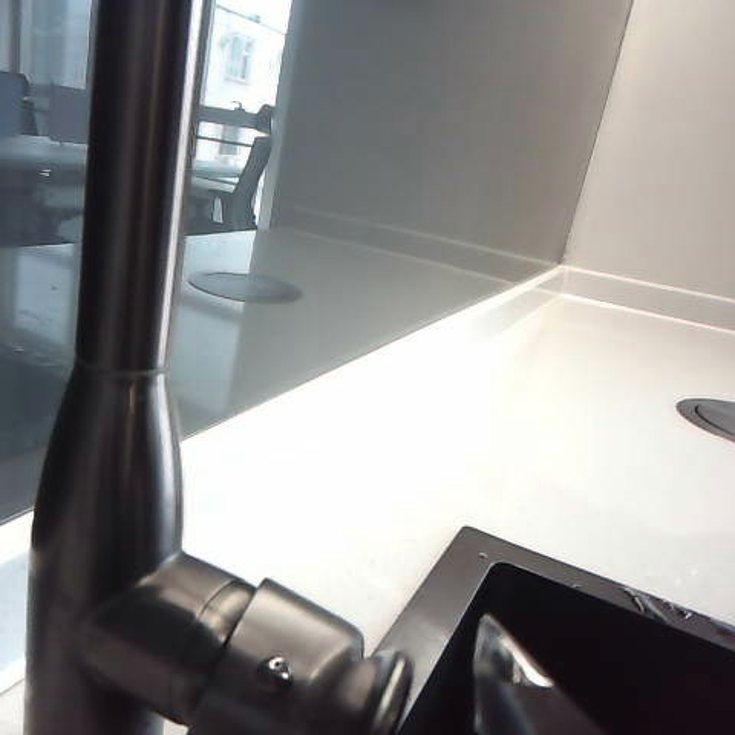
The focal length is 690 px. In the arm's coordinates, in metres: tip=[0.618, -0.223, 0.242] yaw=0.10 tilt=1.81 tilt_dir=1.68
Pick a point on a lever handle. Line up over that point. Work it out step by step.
Lever handle: at (270, 666)
Where the gripper would land: below the image
Gap right in the image ≈ 0.009 m
Gap up in the image ≈ 0.053 m
Image right, in the arm's axes = (cos(yaw), sin(yaw)) = (cos(0.10), sin(0.10)) = (0.995, 0.100)
Image up, in the arm's axes = (-sin(yaw), cos(yaw)) = (-0.100, 0.995)
Move = gap right · image right + gap up · image up = 0.009 · (0.995, 0.100) + 0.053 · (-0.100, 0.995) = (0.004, 0.054) m
Goal = tip + move = (0.618, -0.223) + (0.004, 0.054) = (0.622, -0.169) m
Length of the move = √(0.004² + 0.054²) = 0.054 m
Lined up before moving (within 0.02 m)? 0.054 ≥ 0.02, so no
